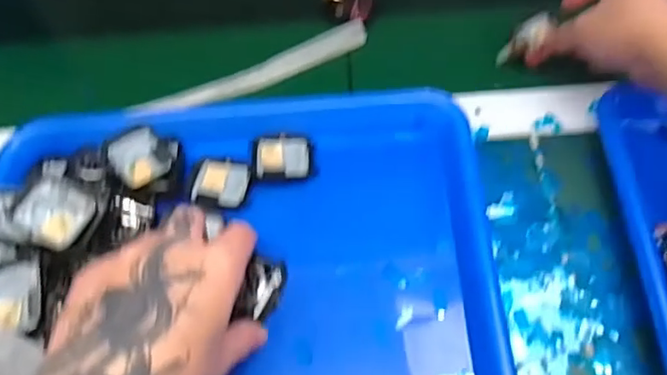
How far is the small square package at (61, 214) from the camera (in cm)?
35.6
